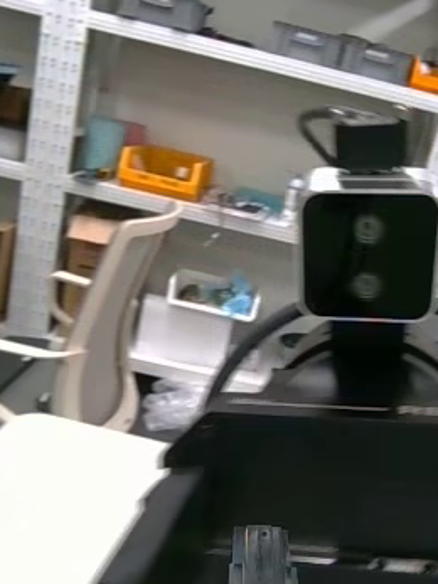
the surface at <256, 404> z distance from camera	192 mm.
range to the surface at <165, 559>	158 mm.
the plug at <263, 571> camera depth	116 mm.
